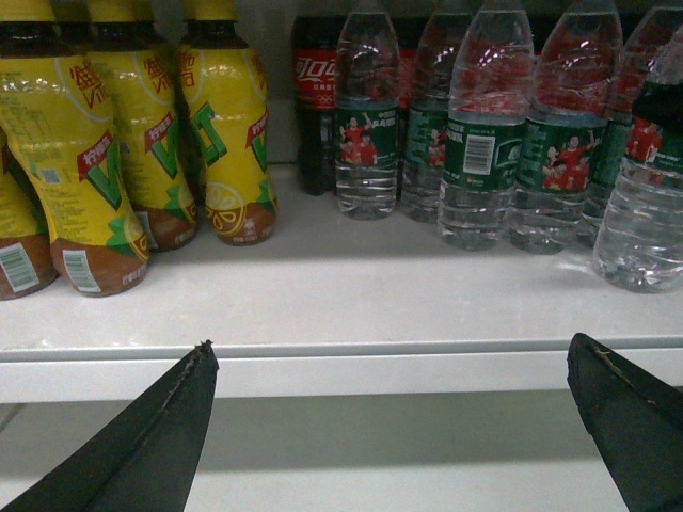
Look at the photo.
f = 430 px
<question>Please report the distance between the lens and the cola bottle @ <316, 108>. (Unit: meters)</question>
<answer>0.451</answer>
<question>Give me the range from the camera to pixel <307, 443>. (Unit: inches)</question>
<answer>19.7</answer>
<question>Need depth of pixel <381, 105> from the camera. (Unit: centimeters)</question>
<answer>39.6</answer>
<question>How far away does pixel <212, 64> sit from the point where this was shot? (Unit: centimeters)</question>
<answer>32.0</answer>
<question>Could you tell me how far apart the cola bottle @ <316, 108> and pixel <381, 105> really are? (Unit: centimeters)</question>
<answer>8.7</answer>
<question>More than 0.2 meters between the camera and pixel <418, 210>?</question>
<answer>yes</answer>
